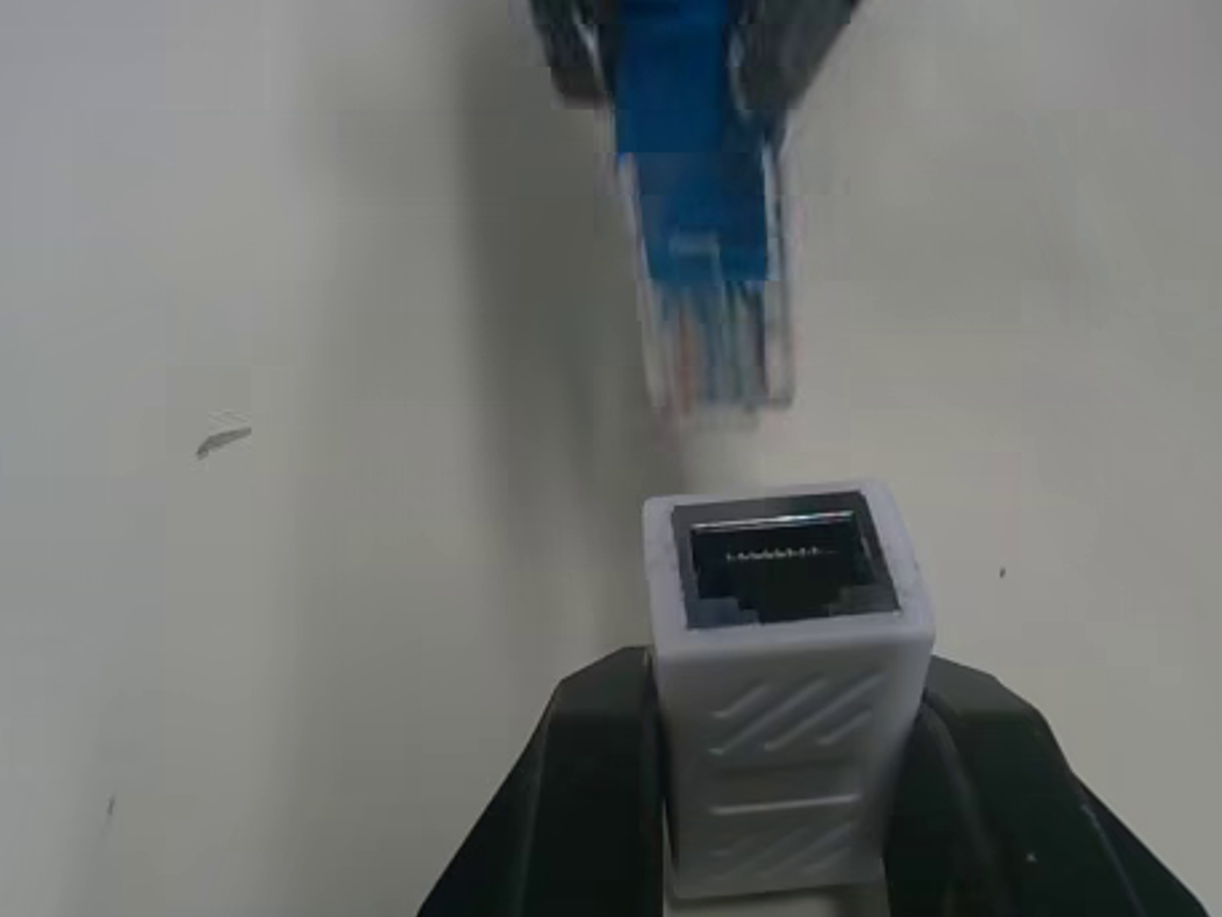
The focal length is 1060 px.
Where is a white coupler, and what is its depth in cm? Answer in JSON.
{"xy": [787, 661], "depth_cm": 7.6}
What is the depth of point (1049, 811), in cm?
6.9
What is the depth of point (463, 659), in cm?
10.9
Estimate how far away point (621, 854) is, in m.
0.066
